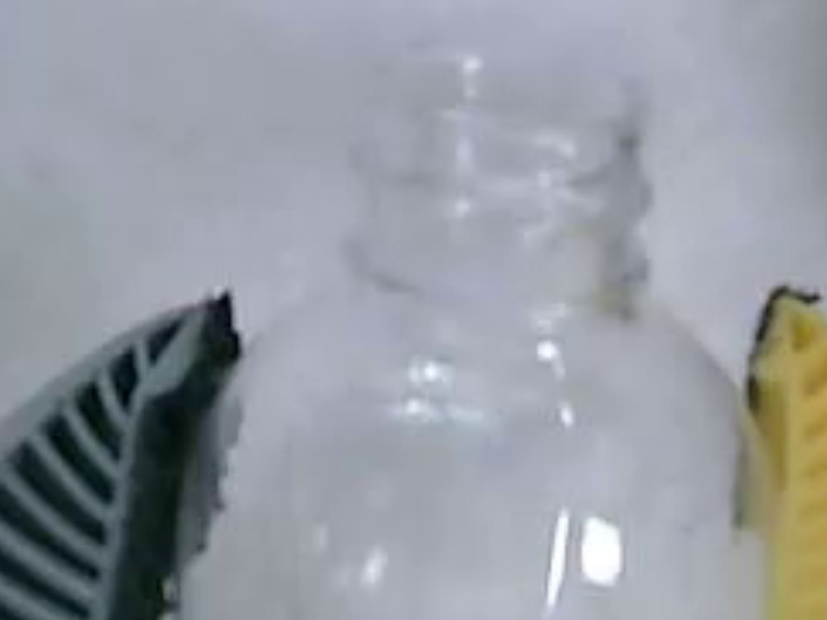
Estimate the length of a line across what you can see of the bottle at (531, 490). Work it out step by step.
Real span ≈ 3.9 cm
Edges: (219, 490), (743, 490)
Apparent span = 743 - 219 = 524 px
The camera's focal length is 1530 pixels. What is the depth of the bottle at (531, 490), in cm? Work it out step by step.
Distance from the camera = focal length * real span / apparent span = 1530 * 3.9 / 524 = 11.4 cm
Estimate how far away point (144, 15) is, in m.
0.155
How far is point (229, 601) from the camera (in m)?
0.112
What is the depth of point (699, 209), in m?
0.157
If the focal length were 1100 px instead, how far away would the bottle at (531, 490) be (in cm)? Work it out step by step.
Distance from the camera = focal length * real span / apparent span = 1100 * 3.9 / 524 = 8.2 cm
